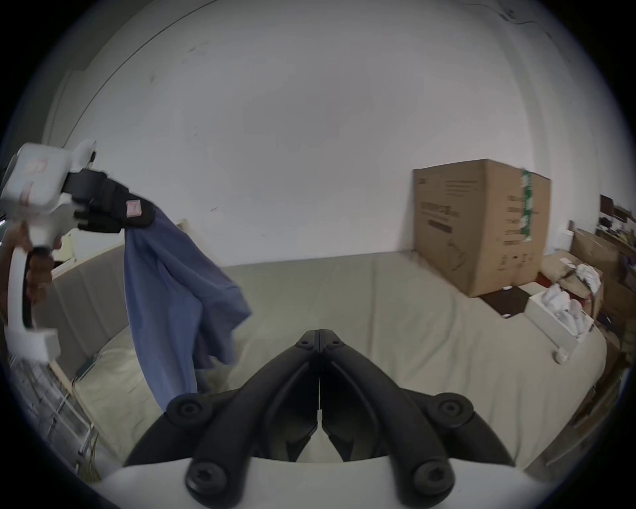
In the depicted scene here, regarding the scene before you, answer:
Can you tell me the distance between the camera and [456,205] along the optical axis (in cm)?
60.7

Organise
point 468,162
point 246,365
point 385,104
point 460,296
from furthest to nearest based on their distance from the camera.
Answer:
point 385,104
point 460,296
point 468,162
point 246,365

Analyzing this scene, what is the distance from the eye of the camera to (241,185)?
1.02 meters

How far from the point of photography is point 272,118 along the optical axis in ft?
2.92

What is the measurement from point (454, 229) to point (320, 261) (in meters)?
0.71

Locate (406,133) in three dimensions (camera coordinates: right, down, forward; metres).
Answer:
(0.521, -0.709, 0.871)

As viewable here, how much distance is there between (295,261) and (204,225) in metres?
0.68

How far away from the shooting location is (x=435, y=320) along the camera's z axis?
47.6 cm

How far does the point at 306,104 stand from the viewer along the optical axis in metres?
0.85

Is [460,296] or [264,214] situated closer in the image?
[460,296]

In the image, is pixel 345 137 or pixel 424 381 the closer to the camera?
pixel 424 381

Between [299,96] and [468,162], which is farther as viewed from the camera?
[299,96]

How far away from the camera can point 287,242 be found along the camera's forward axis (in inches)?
44.26

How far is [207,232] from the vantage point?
1.12 m

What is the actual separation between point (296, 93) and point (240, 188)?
0.67 metres

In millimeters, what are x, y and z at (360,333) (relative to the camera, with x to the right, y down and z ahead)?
(121, 220, 491)

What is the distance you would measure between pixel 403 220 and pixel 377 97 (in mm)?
771

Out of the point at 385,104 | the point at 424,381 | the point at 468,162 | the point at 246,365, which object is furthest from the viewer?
the point at 385,104

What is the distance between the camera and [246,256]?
116.3 centimetres

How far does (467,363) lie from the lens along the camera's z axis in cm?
30.4

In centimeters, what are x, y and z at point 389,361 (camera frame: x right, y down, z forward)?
(16.9, 25.3, 37.9)

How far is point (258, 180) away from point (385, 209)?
759mm

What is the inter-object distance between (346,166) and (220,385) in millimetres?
1099
